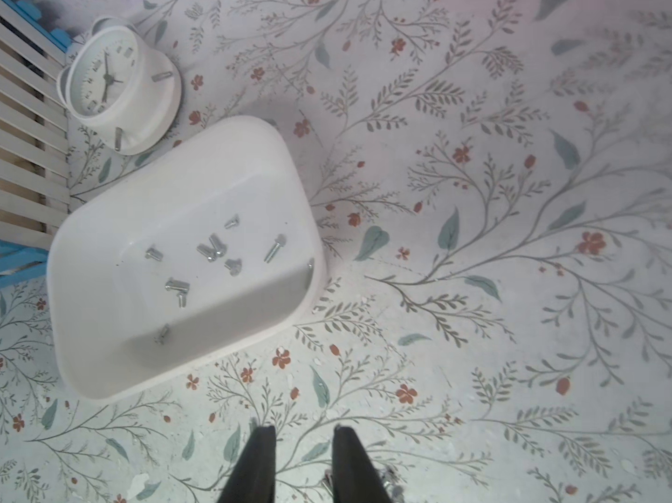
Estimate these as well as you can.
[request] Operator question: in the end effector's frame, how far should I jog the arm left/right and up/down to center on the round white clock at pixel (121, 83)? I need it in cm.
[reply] left: 18.6 / up: 10.3
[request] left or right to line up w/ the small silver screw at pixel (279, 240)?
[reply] left
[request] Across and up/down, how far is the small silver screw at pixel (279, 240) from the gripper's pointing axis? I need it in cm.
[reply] left: 2.3 / down: 2.0
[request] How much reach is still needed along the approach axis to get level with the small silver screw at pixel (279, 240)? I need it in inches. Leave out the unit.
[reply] 8.2
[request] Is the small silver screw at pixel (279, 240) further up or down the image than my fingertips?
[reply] up
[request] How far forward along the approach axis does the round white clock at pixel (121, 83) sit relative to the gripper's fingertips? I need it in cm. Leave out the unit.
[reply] 29.5
